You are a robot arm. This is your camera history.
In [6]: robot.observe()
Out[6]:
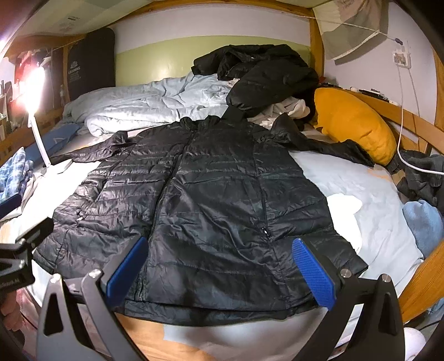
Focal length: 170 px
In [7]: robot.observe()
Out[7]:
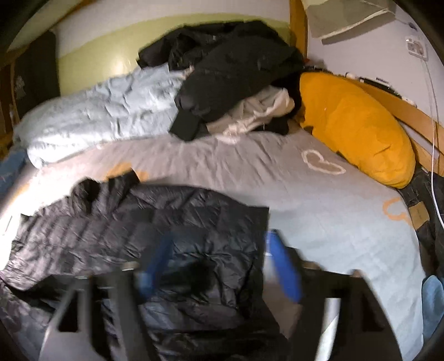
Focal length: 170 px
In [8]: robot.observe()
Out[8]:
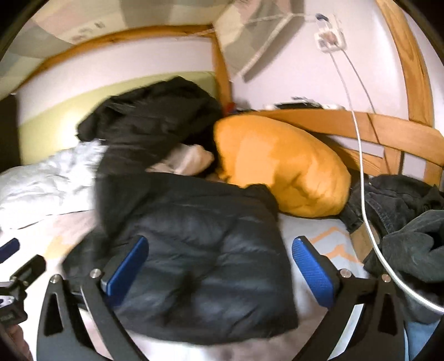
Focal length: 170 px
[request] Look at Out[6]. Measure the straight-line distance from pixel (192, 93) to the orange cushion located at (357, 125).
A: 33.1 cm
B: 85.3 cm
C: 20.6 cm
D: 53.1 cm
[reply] B
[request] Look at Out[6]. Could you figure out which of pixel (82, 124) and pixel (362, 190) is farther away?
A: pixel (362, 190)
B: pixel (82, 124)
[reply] B
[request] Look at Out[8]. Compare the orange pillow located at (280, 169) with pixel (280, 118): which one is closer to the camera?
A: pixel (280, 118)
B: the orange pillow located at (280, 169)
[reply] B
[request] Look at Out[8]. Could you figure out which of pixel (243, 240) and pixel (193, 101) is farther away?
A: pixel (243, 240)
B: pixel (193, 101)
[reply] B
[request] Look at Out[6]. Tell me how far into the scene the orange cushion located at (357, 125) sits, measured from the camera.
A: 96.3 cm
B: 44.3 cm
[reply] B
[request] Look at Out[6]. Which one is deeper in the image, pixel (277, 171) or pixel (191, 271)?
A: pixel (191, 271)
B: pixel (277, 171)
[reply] B
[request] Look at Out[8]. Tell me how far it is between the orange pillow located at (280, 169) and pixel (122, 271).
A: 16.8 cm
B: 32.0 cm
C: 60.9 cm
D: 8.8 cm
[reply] B
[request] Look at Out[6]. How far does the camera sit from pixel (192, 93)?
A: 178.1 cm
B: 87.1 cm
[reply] B
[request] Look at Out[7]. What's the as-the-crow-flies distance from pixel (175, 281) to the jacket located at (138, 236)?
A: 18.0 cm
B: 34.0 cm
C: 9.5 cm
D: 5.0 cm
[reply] C
